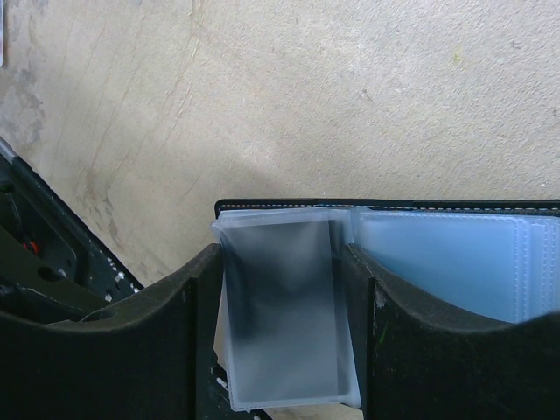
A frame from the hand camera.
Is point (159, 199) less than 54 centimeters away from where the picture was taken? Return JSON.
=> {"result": true}
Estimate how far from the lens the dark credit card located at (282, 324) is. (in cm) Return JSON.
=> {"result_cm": 15.5}
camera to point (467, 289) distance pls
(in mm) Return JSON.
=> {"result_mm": 125}
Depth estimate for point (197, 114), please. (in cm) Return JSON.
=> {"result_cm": 18.5}
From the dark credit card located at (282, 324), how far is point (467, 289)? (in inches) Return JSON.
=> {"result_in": 3.1}
